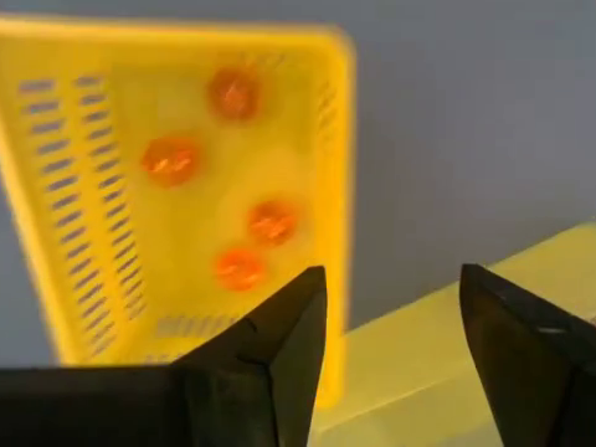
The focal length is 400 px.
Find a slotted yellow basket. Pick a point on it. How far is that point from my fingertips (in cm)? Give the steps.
Where the fingertips would meet: at (394, 290), depth: about 10.9 cm
Slotted yellow basket: at (145, 186), depth: about 19.0 cm
Forward = object depth - fingertip depth = 19.0 - 10.9 = 8.1 cm
Right of the fingertips: about -11.0 cm
Down from the fingertips: about -3.5 cm
Distance = sqrt(forward^2 + right^2 + down^2) = sqrt(8.1^2 + (-11.0)^2 + (-3.5)^2) = 14.1 cm
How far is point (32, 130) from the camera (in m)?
0.138
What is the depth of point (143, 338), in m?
0.198
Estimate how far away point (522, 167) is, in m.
0.195
